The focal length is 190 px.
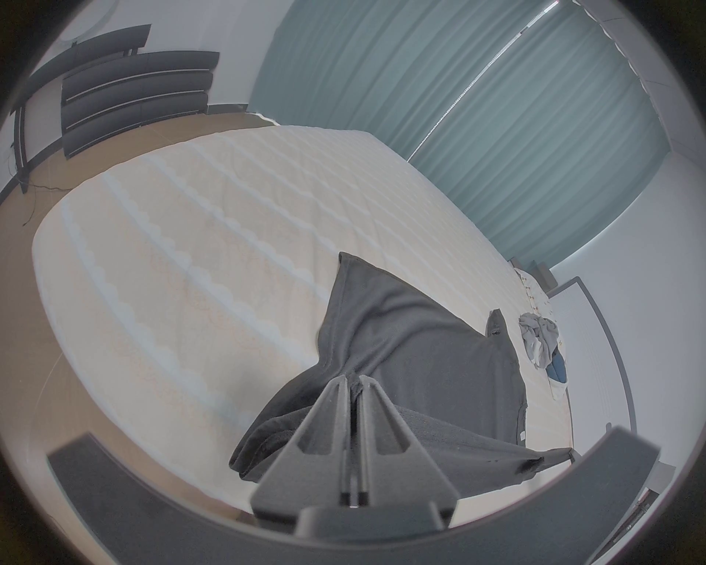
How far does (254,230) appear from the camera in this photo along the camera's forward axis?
22.1cm

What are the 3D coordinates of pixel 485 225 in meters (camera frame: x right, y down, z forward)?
(1.169, -0.501, 1.409)

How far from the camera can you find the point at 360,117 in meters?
1.22

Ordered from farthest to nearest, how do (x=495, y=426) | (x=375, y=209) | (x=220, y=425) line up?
(x=375, y=209), (x=495, y=426), (x=220, y=425)

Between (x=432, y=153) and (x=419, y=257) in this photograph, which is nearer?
(x=419, y=257)

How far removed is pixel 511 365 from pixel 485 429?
252mm

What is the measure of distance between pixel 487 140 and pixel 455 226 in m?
1.01

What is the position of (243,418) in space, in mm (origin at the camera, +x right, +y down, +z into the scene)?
(-85, 107, 119)

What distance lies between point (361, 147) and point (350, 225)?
0.59m

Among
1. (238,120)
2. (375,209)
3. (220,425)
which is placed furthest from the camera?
(238,120)

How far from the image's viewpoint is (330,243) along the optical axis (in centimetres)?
27.8

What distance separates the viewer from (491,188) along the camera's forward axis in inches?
47.66

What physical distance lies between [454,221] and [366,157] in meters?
0.49

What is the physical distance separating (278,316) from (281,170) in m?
0.29

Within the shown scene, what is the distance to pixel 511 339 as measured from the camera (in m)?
0.48

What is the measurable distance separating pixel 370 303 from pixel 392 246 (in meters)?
0.17

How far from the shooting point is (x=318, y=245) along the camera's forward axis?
0.871 feet

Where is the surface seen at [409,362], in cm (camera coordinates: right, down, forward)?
(7.3, 9.9, 22.1)

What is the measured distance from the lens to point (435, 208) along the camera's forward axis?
74.3 centimetres

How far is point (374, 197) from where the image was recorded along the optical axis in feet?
1.50

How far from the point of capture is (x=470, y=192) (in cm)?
129.6

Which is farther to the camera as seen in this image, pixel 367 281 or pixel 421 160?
pixel 421 160

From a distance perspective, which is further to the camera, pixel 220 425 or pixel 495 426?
pixel 495 426
